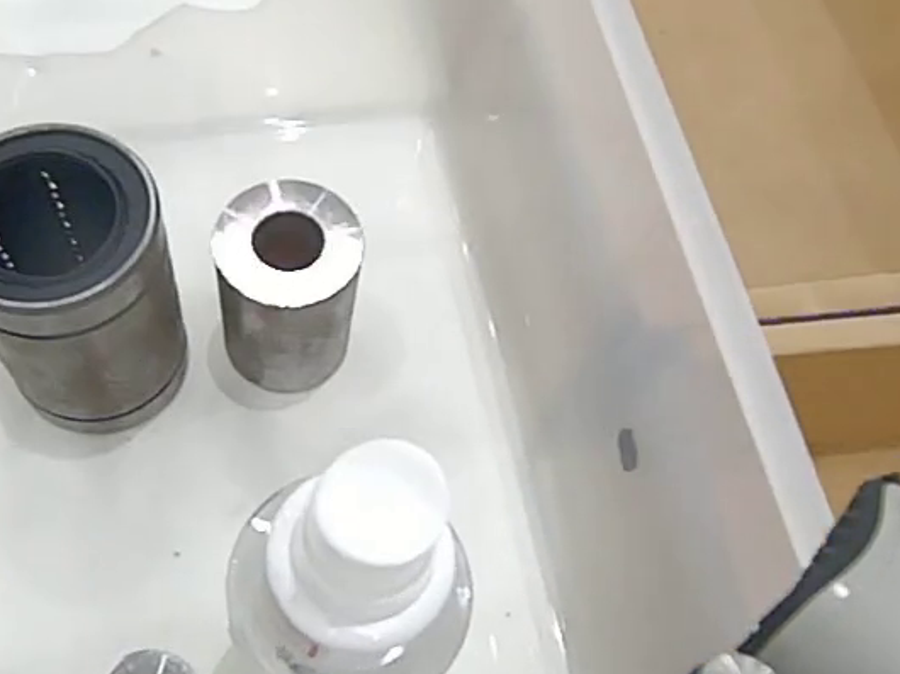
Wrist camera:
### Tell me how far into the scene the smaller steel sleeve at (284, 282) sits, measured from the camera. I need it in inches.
8 in

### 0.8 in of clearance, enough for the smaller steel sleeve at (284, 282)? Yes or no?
No

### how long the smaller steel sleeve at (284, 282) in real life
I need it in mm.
61 mm

